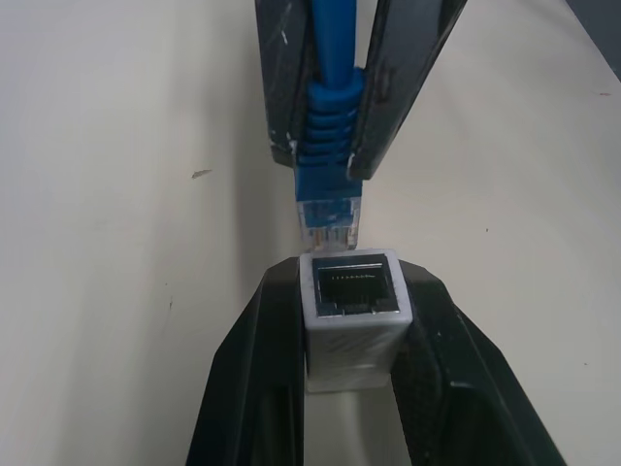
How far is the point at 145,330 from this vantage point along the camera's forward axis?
0.326 ft

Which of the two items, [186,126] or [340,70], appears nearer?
[340,70]

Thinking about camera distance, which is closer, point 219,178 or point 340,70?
point 340,70

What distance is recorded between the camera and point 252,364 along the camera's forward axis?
0.061 metres

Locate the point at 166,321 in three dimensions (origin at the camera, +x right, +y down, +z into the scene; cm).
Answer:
(-3.8, 2.3, 10.1)

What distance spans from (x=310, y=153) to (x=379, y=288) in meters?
0.030

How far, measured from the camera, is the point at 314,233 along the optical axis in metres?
0.088

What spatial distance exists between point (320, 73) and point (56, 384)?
0.309ft

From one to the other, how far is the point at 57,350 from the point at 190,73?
115mm

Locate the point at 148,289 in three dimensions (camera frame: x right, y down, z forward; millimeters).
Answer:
(-45, 15, 106)

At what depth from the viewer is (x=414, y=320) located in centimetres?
6.8

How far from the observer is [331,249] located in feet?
0.309

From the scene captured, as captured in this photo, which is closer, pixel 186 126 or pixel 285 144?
pixel 285 144

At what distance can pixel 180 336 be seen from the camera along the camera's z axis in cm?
9.9

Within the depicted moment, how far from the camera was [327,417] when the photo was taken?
0.088 metres

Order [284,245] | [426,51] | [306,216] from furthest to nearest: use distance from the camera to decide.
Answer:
1. [284,245]
2. [306,216]
3. [426,51]

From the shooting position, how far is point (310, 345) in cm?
7.2

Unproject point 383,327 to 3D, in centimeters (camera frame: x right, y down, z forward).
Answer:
(1.3, 1.7, 6.9)

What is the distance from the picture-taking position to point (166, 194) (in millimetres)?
124

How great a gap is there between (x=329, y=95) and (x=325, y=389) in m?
0.065

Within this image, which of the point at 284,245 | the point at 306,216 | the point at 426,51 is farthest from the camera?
the point at 284,245
